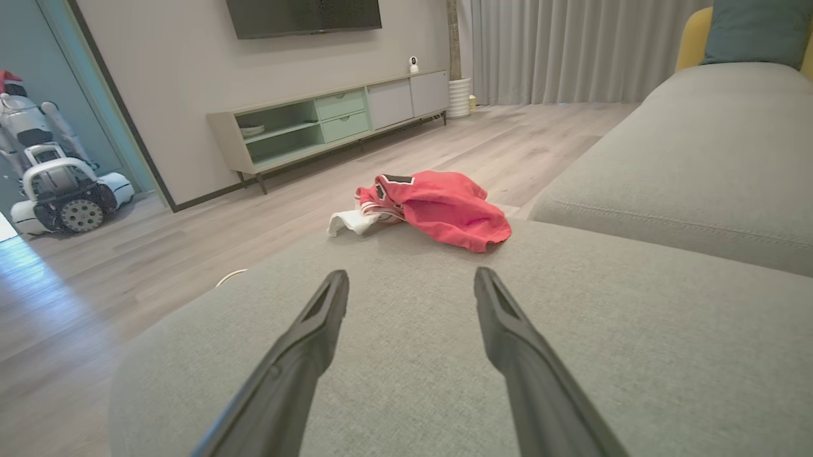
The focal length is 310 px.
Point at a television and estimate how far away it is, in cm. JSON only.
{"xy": [263, 18], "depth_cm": 195.1}
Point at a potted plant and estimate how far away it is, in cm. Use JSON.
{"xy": [458, 112], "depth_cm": 329.4}
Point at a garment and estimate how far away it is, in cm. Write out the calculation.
Position in the image: (436, 198)
Opposite edges: (375, 179), (510, 230)
Apparent span = sqrt((510 - 375)^2 + (230 - 179)^2) = 144 px
Actual span ≈ 18.2 cm
Depth = focal length * actual span / apparent span = 310 * 18.2 / 144 = 39.2 cm
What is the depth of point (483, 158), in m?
1.95
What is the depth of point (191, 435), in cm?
23.2
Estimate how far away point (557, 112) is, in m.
2.86
